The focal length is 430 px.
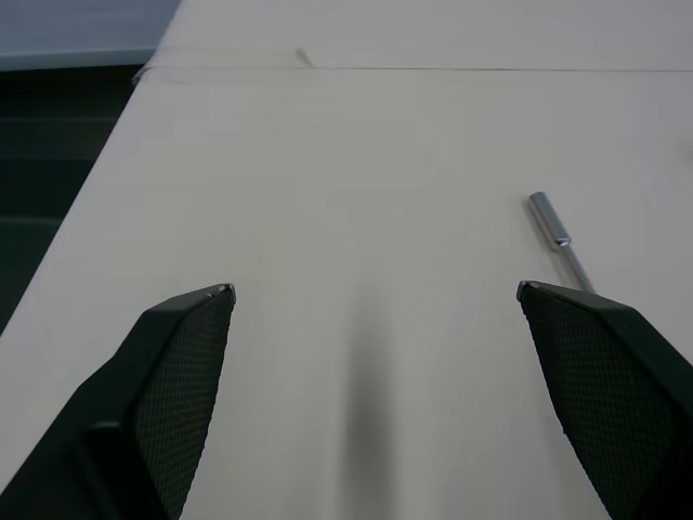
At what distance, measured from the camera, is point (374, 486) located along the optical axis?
165 millimetres

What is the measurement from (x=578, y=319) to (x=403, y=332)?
0.125m

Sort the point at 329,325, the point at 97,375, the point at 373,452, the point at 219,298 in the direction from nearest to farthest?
the point at 97,375
the point at 219,298
the point at 373,452
the point at 329,325

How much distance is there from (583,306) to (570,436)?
2.6cm

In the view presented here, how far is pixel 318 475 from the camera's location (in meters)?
0.168

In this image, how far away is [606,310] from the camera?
73 millimetres

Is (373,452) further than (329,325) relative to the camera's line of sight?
No

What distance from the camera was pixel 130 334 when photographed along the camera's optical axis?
0.069 metres

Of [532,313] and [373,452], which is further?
[373,452]

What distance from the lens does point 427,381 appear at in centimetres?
18.5

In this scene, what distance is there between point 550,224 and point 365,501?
16.0 cm

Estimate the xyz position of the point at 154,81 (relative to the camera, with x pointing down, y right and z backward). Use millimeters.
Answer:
(-144, -149, -332)

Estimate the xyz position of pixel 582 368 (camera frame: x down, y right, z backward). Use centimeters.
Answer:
(1.9, 4.3, -7.6)

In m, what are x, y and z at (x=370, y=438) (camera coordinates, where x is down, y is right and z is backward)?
(0.072, 0.011, -0.175)

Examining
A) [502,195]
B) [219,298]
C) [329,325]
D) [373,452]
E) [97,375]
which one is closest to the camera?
[97,375]

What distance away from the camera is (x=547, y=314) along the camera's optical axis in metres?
0.089

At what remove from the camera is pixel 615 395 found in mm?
67

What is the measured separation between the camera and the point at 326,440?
6.92 inches

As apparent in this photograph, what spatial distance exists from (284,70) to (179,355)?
31.2 centimetres

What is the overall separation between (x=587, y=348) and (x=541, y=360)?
1.9 centimetres

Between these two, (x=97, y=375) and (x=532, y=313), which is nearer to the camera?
(x=97, y=375)

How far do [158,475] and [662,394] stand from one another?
0.073m

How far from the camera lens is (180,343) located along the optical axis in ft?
0.231
